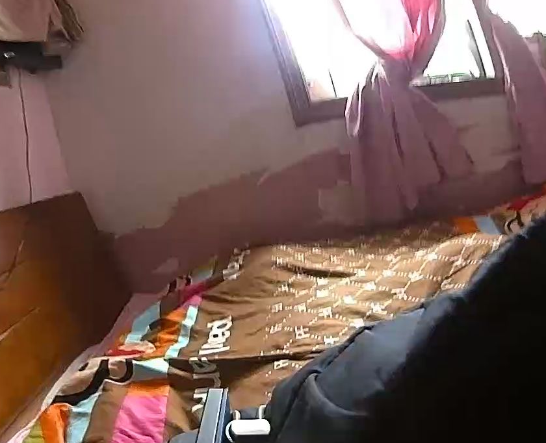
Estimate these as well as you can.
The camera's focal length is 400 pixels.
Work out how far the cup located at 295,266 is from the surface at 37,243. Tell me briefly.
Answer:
I can't spot any cup.
Estimate the camera's range to the surface at 180,17. Tell me briefly.
Answer:
Maybe 4.9 feet.
depth check: the colourful striped cartoon-print bedspread located at 131,407 beyond the surface at 207,128? Yes or no?
Answer:
no
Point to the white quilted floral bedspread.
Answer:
I can't answer that: there isn't a white quilted floral bedspread in the photo.
